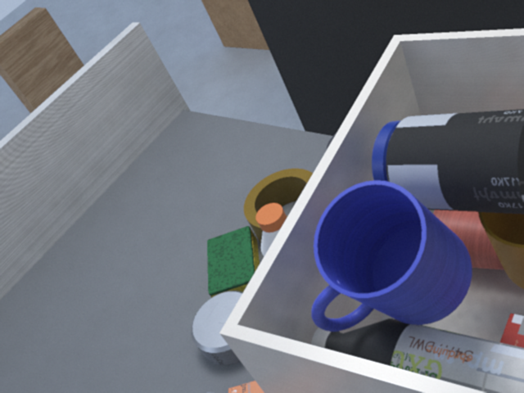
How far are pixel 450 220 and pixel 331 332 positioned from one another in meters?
0.21

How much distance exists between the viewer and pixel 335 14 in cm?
115.9

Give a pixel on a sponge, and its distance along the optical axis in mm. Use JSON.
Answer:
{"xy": [232, 261], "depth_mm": 813}

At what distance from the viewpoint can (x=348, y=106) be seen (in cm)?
133.1

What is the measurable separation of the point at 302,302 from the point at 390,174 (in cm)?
13.5

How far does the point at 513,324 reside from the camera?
54.1 centimetres

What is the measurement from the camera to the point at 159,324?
0.82 m

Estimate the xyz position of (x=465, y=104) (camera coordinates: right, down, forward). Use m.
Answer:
(0.220, -0.100, 0.692)

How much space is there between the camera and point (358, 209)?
48.9cm

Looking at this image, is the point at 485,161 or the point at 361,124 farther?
the point at 361,124

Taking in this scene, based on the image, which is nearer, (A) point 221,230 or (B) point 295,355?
(B) point 295,355

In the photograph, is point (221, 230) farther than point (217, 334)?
Yes

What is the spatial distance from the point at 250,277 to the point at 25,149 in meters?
0.43

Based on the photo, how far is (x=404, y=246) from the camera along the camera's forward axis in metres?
0.53

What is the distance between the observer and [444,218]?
675 mm

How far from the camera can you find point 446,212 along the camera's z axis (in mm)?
680

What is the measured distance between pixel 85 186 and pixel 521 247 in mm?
740

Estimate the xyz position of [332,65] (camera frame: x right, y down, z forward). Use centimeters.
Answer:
(13.9, -26.0, 126.9)
